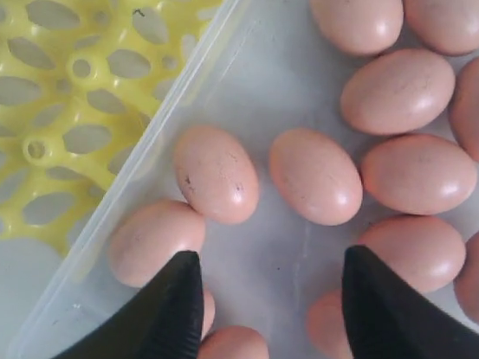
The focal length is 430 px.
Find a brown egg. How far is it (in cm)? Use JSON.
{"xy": [401, 91], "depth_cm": 21.5}
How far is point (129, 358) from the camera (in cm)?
6.9
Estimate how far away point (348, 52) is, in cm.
23.1
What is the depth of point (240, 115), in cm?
26.4
